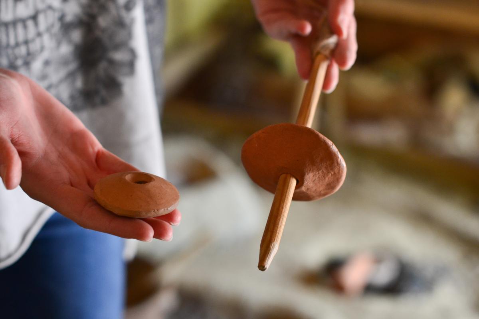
the wooden spindle shaft at pixel 286,178 est. width = 1.0 cm
dist the terracotta disc at pixel 294,160 to the wooden spindle shaft at pixel 286,178 = 1.4 cm
length of the terracotta disc at pixel 294,160 = 7.4 cm
